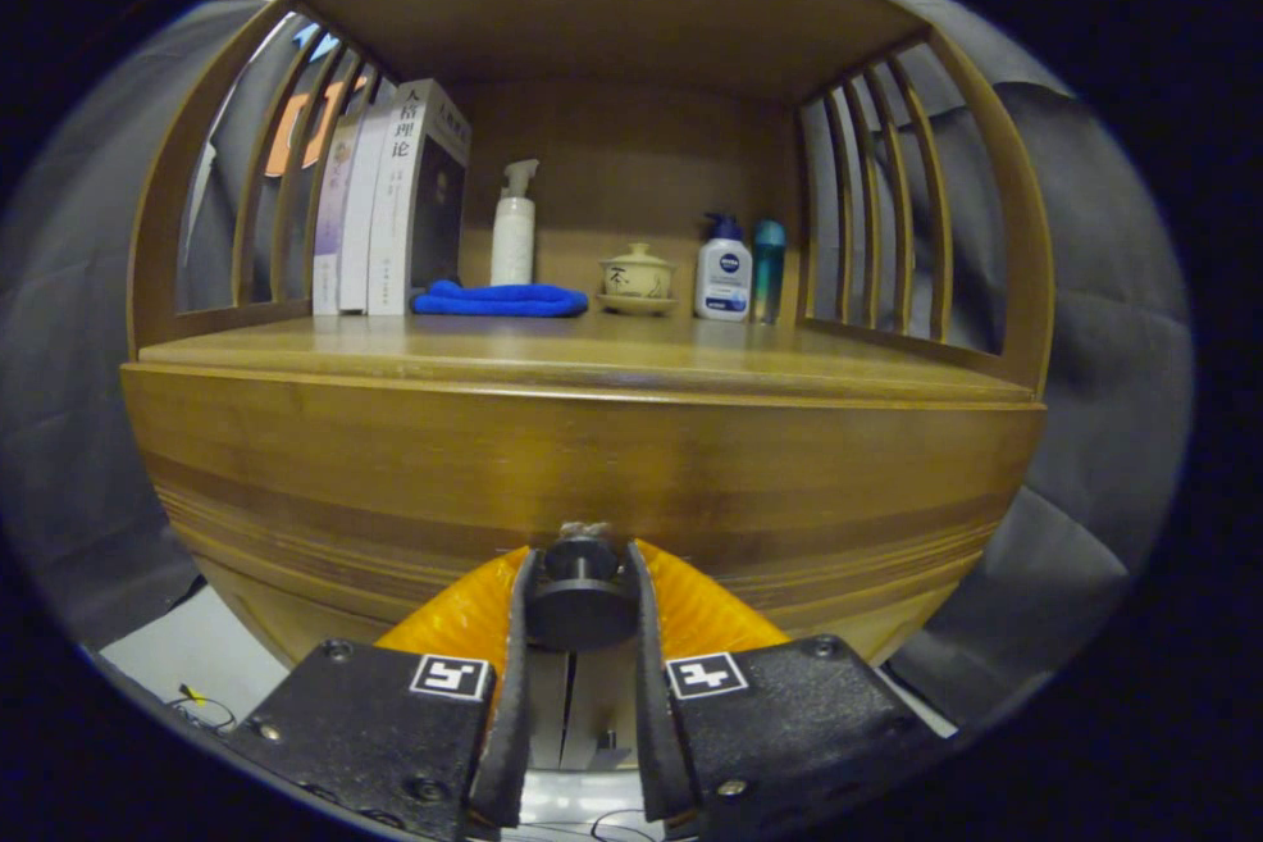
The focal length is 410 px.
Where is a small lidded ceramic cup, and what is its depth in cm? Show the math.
Pixel: (637, 276)
Edge pixels: (601, 276), (672, 281)
Apparent span = sqrt((672 - 601)^2 + (281 - 276)^2) = 71 px
Actual span ≈ 7.2 cm
Depth = focal length * actual span / apparent span = 410 * 7.2 / 71 = 41.6 cm
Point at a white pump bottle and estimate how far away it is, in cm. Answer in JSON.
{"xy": [514, 228], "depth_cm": 40.3}
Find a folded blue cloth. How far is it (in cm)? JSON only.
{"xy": [500, 297], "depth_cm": 33.3}
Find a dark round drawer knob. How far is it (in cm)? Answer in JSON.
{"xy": [578, 597], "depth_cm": 10.2}
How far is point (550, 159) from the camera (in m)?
0.424
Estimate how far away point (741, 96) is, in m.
0.391
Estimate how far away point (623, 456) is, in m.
0.129
